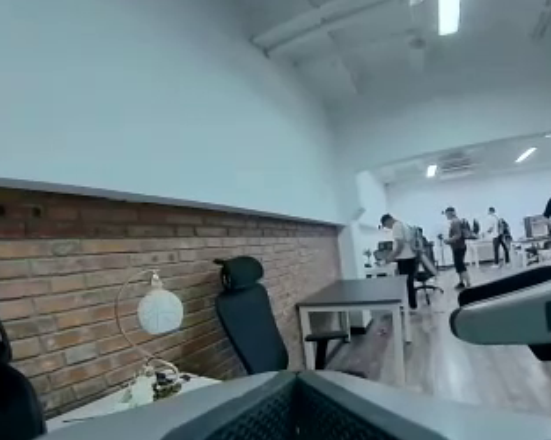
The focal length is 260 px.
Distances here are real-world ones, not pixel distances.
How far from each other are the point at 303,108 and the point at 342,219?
1.352 metres

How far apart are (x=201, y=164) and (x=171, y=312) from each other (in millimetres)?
724

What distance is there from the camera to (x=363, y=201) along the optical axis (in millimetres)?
3386

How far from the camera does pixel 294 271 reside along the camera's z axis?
210.9 cm

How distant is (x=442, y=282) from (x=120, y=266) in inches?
217.73

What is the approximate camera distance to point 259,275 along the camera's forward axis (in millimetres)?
1395

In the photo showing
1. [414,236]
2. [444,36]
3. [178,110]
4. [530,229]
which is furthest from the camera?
[530,229]

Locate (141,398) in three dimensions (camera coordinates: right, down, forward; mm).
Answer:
(-357, 454, 570)

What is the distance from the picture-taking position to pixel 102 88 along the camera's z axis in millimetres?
825

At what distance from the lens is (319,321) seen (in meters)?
2.248

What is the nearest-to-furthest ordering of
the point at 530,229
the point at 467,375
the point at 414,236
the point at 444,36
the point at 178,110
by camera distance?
1. the point at 178,110
2. the point at 467,375
3. the point at 444,36
4. the point at 414,236
5. the point at 530,229

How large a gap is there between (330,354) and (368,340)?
0.638m

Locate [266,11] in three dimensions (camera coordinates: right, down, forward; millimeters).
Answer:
(-96, -1730, 1946)

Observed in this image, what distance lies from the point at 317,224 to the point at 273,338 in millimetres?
1576

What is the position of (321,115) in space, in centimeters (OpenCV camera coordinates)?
(53.3, -126.2, 308.8)

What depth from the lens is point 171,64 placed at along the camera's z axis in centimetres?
113.5

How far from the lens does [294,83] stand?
8.188ft

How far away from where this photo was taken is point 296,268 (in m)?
2.156

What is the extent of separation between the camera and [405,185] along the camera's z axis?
208.72 inches

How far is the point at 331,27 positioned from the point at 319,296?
214.7 cm

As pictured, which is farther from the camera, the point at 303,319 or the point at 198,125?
the point at 303,319

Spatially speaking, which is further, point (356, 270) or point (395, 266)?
point (395, 266)

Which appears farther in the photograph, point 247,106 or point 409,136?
point 409,136
